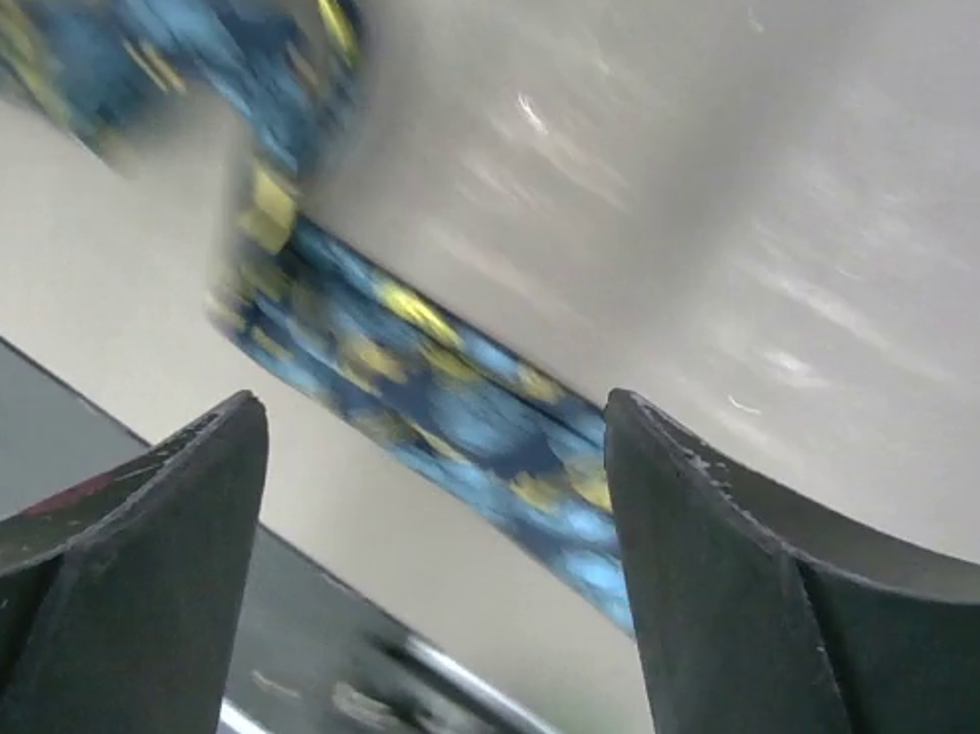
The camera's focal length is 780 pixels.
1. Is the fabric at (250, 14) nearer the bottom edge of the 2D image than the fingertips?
no
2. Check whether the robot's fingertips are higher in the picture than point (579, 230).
no
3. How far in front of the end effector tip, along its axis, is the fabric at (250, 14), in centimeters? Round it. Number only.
20
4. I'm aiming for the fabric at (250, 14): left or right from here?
left
